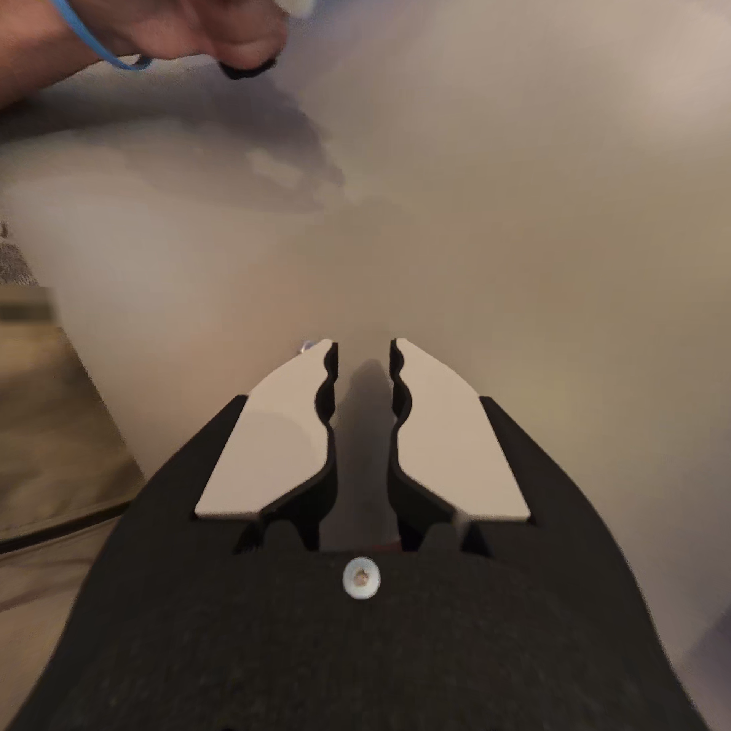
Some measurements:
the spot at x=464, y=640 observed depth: 4.3cm.
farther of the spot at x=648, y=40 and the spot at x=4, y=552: The spot at x=648, y=40.
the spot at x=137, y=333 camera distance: 18.1cm.
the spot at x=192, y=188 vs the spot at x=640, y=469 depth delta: 5.1cm.
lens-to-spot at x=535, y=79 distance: 20.4cm.
